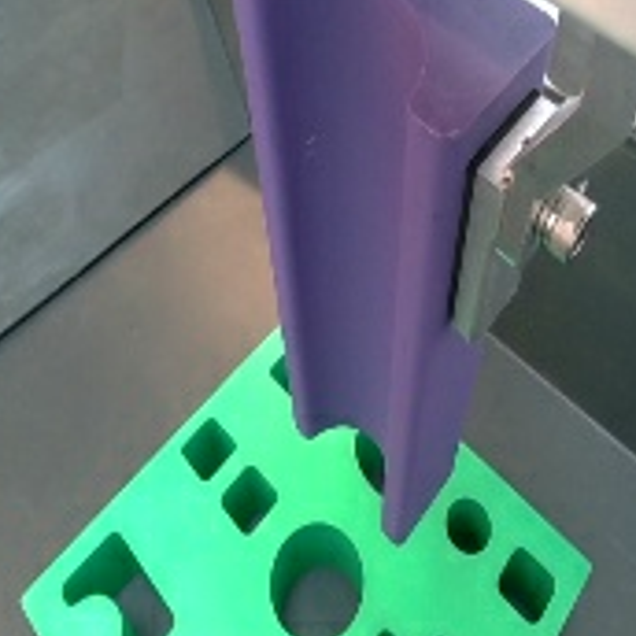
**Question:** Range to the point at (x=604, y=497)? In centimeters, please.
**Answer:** Approximately 37.7 cm

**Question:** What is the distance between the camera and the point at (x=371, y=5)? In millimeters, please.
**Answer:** Approximately 118 mm

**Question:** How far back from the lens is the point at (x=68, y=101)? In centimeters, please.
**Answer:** Approximately 50.8 cm

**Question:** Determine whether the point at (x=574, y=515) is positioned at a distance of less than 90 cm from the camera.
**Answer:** Yes

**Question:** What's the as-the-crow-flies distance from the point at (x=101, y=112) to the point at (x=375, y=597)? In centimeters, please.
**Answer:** Approximately 39.5 cm

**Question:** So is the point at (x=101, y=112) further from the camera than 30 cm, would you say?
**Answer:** Yes

